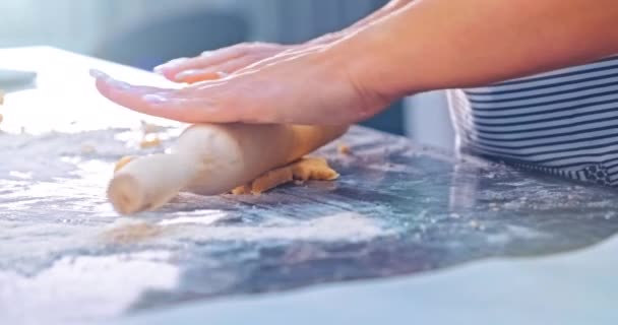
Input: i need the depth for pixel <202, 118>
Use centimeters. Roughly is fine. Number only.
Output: 95
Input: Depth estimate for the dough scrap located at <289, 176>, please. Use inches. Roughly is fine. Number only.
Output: 40
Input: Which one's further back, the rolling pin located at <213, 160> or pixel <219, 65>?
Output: pixel <219, 65>
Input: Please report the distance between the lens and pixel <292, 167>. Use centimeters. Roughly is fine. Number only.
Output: 103
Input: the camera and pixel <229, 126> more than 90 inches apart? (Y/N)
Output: N
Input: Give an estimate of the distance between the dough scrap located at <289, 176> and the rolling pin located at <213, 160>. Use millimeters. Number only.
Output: 97
